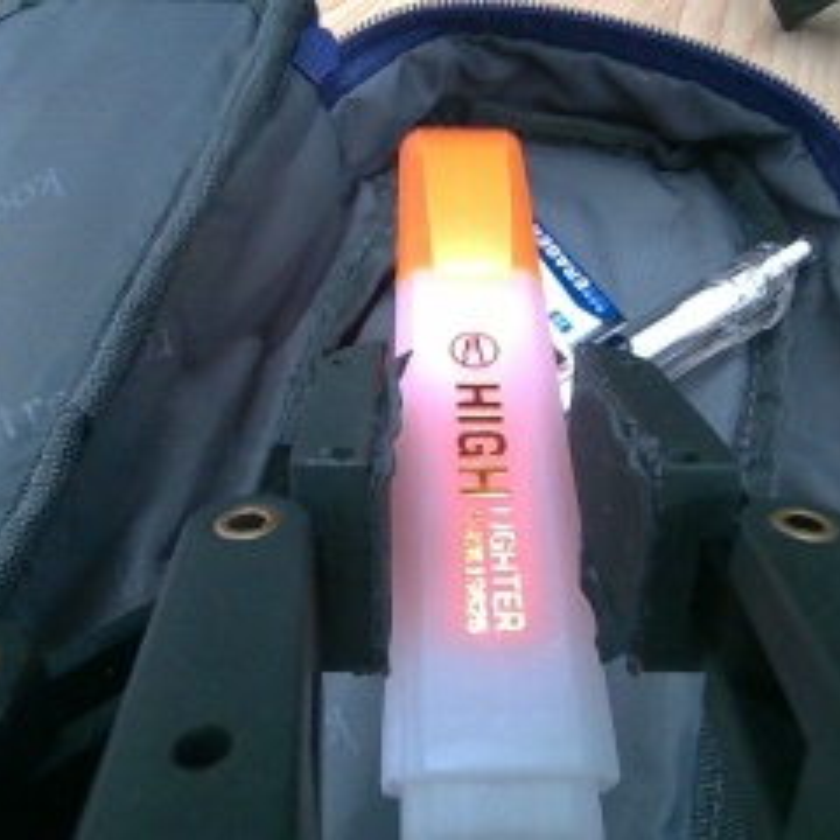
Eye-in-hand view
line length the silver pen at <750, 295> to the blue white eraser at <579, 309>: 4 centimeters
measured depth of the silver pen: 16 centimeters
